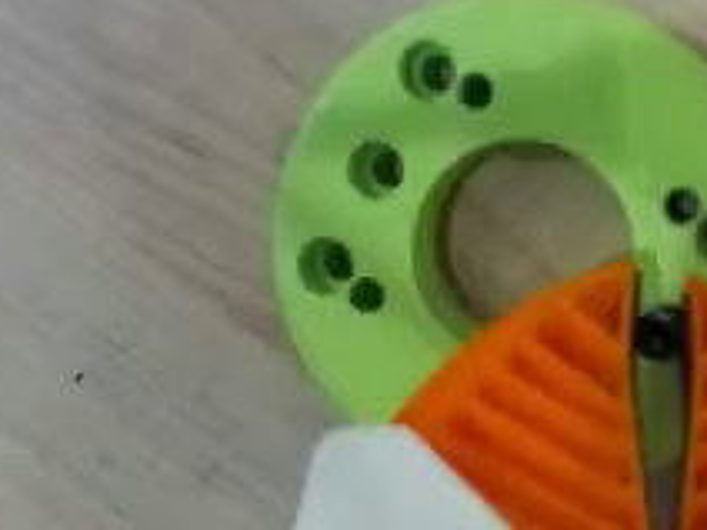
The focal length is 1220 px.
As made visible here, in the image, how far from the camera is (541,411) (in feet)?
0.543

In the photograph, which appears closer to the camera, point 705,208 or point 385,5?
point 705,208

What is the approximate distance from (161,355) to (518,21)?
0.098m

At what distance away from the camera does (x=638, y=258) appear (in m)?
0.195

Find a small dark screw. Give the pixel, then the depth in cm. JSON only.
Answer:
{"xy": [661, 328], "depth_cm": 19.1}

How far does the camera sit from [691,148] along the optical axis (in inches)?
7.55

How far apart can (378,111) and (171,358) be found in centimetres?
7.1

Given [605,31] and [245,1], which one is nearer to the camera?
[605,31]

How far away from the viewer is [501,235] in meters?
0.226

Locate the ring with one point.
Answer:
(518,205)

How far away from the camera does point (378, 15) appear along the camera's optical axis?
9.05 inches

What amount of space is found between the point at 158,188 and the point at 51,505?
0.067 meters

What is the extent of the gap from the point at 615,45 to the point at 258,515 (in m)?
0.115

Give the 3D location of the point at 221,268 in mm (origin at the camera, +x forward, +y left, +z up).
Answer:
(243, 24, -1)

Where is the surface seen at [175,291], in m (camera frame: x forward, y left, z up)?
(0.246, 0.033, -0.005)

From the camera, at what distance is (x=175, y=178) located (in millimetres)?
244

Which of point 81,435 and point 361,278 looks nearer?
point 361,278

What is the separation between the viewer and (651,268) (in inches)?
7.65

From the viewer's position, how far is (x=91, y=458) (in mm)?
254
